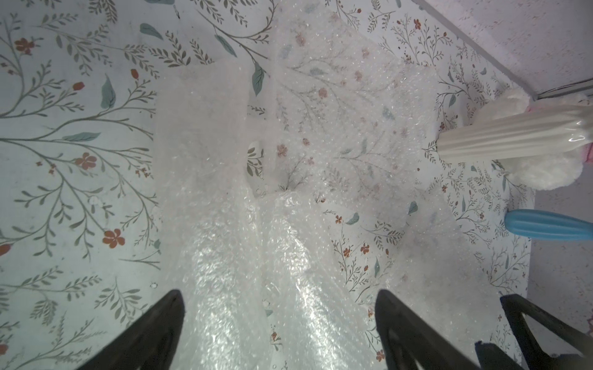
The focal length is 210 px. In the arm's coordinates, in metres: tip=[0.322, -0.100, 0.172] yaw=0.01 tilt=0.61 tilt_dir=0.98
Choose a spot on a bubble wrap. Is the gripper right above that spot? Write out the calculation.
Bubble wrap: pixel (355, 112)
Going straight down, the gripper lands at: (243, 246)
Error right in the picture ≈ 0.184 m
Error up in the picture ≈ 0.156 m
Picture right, in the arm's axes = (cos(yaw), sin(yaw)) = (cos(0.01), sin(0.01)) = (1.000, 0.010)
Picture up, in the arm's axes = (-sin(yaw), cos(yaw)) = (-0.010, 1.000)
Move = error right * picture right + error up * picture up = 0.184 * (1.000, 0.010) + 0.156 * (-0.010, 1.000) = (0.182, 0.158) m
Target = tip + move = (0.322, -0.100) + (0.182, 0.158) = (0.504, 0.058) m
Distance to move = sqrt(0.182^2 + 0.158^2) = 0.241 m
Lined up (within 0.02 m)? 0.241 >= 0.02, so no
